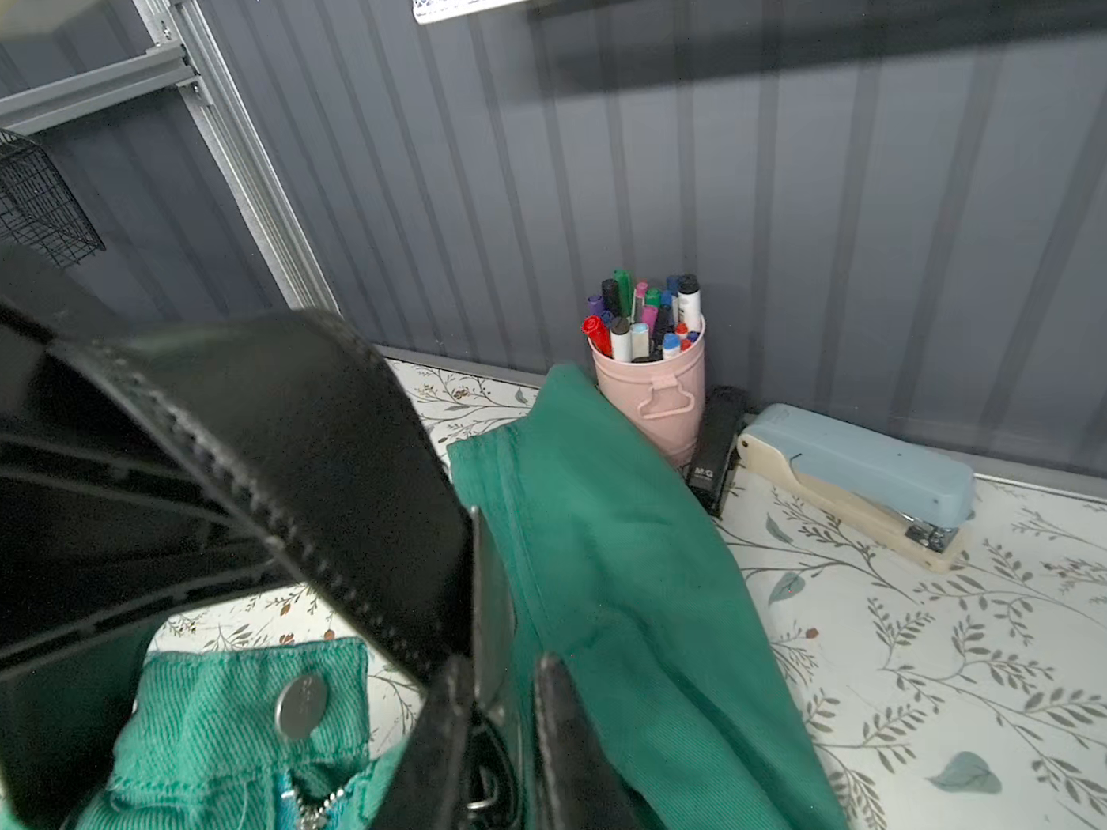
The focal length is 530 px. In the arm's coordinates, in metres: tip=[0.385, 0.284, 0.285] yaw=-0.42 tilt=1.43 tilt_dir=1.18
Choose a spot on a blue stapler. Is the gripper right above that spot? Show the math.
Blue stapler: pixel (893, 491)
Going straight down, the gripper lands: below the image
Offset right in the image ≈ 0.211 m
Offset up in the image ≈ 0.200 m
Image right, in the arm's axes = (cos(yaw), sin(yaw)) = (cos(-0.42), sin(-0.42)) = (0.913, -0.408)
Image up, in the arm's axes = (-sin(yaw), cos(yaw)) = (0.408, 0.913)
Move = offset right × image right + offset up × image up = 0.211 × (0.913, -0.408) + 0.200 × (0.408, 0.913) = (0.274, 0.097) m
New position = tip + move = (0.385, 0.284) + (0.274, 0.097) = (0.659, 0.381) m
Length of the move = √(0.274² + 0.097²) = 0.291 m
Lined up (within 0.02 m)? 0.291 ≥ 0.02, so no
